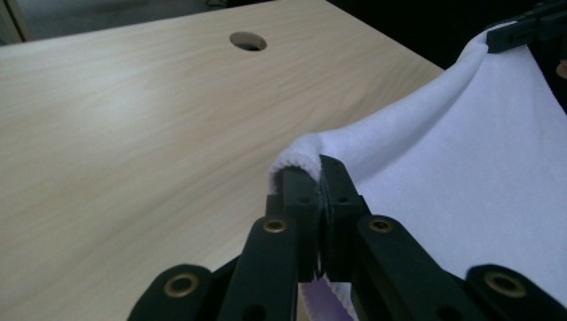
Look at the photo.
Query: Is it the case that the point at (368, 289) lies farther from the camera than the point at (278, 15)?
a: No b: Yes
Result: a
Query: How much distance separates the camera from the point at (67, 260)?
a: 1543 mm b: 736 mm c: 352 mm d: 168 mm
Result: d
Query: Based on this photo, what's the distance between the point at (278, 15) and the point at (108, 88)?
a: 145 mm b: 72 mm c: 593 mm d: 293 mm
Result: d
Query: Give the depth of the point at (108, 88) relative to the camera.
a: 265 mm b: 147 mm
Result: a
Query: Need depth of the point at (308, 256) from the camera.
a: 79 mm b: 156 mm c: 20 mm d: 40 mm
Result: a
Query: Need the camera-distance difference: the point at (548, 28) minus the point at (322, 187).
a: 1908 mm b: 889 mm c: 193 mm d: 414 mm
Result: c
